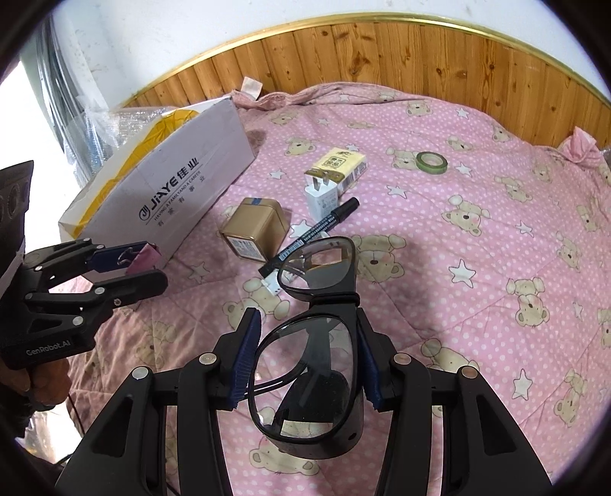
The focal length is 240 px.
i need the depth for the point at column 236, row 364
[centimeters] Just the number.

7.7

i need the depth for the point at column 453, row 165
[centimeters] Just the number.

27.6

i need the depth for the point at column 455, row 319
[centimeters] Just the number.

16.4

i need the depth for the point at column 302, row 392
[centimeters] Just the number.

8.5

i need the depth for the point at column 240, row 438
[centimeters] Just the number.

14.1

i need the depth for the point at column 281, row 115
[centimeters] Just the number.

45.3

